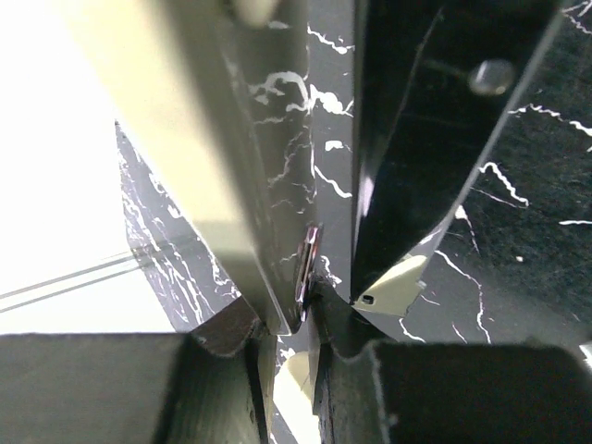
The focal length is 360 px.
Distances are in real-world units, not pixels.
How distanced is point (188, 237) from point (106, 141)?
0.774 feet

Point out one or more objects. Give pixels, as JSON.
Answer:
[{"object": "stapler", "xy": [407, 139]}]

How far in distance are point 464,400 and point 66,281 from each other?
2.174 feet

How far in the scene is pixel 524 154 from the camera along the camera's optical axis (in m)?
0.112

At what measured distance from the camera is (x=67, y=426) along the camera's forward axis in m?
0.029

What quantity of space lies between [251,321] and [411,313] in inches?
4.03

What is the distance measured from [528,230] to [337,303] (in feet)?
0.230

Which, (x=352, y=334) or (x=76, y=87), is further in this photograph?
(x=76, y=87)

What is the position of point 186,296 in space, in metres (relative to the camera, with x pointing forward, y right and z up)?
(0.428, -0.132, -0.085)

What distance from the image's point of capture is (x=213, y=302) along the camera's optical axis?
14.29 inches

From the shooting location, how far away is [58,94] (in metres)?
0.425

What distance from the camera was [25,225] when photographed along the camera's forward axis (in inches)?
19.57

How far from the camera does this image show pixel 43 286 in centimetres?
55.0

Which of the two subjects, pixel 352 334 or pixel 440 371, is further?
pixel 352 334

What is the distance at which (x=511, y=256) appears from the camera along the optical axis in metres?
0.123

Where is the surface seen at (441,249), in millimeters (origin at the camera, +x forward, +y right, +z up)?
(144, 58, -10)

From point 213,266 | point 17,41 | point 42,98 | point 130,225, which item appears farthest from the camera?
point 130,225

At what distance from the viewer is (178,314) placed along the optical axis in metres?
0.478
